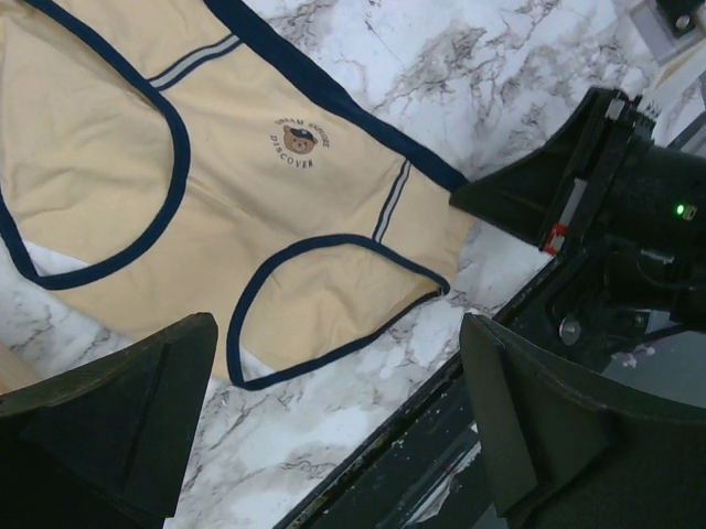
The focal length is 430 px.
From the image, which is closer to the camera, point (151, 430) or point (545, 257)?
point (151, 430)

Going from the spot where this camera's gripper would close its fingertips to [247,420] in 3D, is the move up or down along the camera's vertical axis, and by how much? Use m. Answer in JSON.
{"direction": "down", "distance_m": 0.078}

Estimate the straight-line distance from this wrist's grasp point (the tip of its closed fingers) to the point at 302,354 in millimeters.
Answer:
152

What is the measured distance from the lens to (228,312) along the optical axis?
267 millimetres

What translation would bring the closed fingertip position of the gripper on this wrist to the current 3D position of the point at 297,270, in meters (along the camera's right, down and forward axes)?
(-0.033, -0.018, 0.137)

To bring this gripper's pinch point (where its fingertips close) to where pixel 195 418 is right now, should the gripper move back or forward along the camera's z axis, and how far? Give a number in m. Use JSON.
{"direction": "back", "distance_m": 0.020}

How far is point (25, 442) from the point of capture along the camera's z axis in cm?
6.3

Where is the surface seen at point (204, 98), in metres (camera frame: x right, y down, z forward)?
(-0.089, -0.100, 0.252)

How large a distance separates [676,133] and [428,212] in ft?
1.22

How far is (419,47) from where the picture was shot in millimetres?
320

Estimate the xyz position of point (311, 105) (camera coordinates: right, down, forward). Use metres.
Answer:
(-0.030, -0.108, 0.283)

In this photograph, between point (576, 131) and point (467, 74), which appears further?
point (467, 74)

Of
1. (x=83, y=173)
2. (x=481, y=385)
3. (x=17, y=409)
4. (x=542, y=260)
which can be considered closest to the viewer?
(x=17, y=409)

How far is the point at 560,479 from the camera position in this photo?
7.7cm

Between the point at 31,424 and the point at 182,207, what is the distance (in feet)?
0.67

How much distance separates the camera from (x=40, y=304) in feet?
0.72

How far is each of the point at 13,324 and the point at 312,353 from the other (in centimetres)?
16.7

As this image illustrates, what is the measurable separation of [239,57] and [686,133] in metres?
0.52

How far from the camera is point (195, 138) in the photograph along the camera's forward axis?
0.823 feet

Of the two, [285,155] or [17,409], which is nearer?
[17,409]

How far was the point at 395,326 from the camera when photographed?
32.7cm

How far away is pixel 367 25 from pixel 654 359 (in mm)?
476

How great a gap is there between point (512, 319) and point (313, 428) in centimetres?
20.4

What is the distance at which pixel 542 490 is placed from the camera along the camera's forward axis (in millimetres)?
85

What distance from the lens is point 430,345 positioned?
0.34 meters

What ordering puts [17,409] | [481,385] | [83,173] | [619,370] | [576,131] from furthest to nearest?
[619,370] > [576,131] > [83,173] > [481,385] > [17,409]

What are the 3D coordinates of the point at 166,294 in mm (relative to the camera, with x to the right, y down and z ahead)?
(-111, 14, 250)
